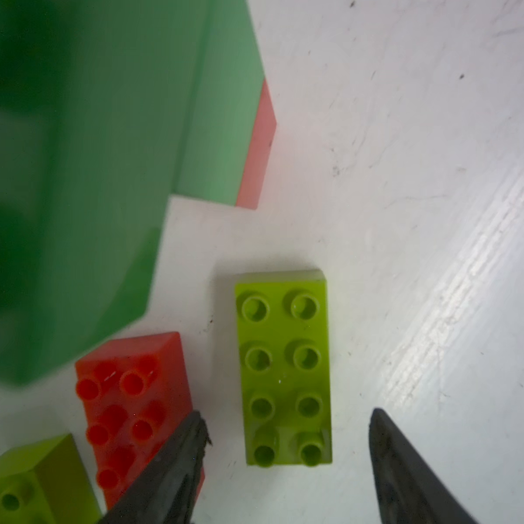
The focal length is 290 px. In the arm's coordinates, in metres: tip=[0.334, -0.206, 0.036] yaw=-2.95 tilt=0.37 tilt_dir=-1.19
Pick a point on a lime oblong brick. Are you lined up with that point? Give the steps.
Lime oblong brick: pixel (284, 367)
Spot straight below the gripper: (291, 411)
Error right in the image ≈ -0.002 m
Error up in the image ≈ 0.015 m
Image right, in the arm's axes = (cos(yaw), sin(yaw)) = (cos(-2.95), sin(-2.95)) = (-0.982, -0.190)
Image up, in the arm's axes = (-sin(yaw), cos(yaw)) = (0.190, -0.982)
Move = error right × image right + error up × image up = -0.002 × (-0.982, -0.190) + 0.015 × (0.190, -0.982) = (0.005, -0.014) m
Goal = tip + move = (0.334, -0.206) + (0.005, -0.014) = (0.339, -0.220) m
Distance to move = √(0.005² + (-0.014)²) = 0.015 m
Lined up (within 0.02 m)? 0.015 < 0.02, so yes
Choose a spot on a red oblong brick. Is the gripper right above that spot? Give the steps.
Red oblong brick: pixel (133, 399)
Spot straight below the gripper: (291, 411)
Error right in the image ≈ -0.058 m
Error up in the image ≈ 0.001 m
Image right, in the arm's axes = (cos(yaw), sin(yaw)) = (cos(-2.95), sin(-2.95)) = (-0.982, -0.190)
Image up, in the arm's axes = (-sin(yaw), cos(yaw)) = (0.190, -0.982)
Move = error right × image right + error up × image up = -0.058 × (-0.982, -0.190) + 0.001 × (0.190, -0.982) = (0.057, 0.010) m
Goal = tip + move = (0.334, -0.206) + (0.057, 0.010) = (0.391, -0.196) m
Distance to move = √(0.057² + 0.010²) = 0.058 m
Lined up (within 0.02 m)? 0.058 ≥ 0.02, so no
